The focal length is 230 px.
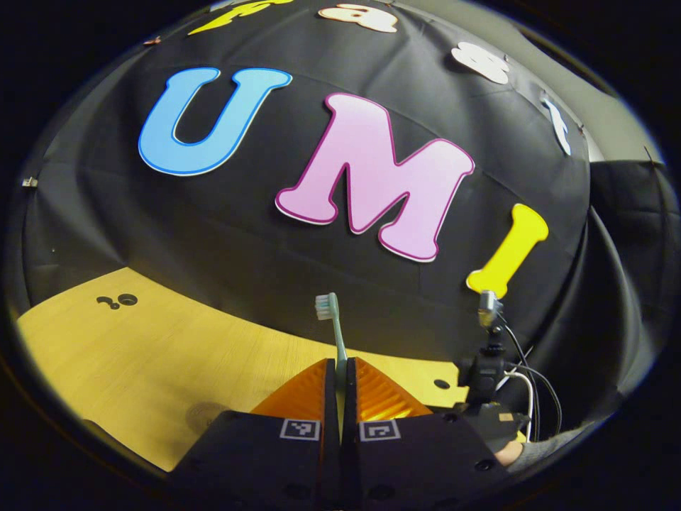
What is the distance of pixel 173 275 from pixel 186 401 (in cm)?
36.4

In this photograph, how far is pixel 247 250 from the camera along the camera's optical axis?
44.2 cm

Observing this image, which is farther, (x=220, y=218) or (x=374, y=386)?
(x=220, y=218)

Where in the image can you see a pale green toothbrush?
(337, 333)

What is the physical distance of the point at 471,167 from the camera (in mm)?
417

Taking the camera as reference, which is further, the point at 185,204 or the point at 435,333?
the point at 435,333

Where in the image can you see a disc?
[206,415]

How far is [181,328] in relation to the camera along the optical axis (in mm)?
386

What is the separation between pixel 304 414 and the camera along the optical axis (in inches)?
2.81

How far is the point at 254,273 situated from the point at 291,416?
1.420 feet

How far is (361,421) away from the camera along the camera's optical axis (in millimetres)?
67

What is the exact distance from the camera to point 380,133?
375mm

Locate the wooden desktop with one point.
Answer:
[124,355]

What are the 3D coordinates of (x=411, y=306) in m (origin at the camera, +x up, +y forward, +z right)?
(-0.140, 0.522, 0.174)

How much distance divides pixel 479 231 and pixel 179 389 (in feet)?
2.32

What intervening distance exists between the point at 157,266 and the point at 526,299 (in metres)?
1.07

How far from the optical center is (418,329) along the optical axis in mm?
552

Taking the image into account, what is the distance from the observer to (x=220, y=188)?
1.242 ft

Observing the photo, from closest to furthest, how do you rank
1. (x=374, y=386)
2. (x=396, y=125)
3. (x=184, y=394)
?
1. (x=374, y=386)
2. (x=184, y=394)
3. (x=396, y=125)

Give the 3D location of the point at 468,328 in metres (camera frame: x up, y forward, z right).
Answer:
(-0.247, 0.569, 0.383)
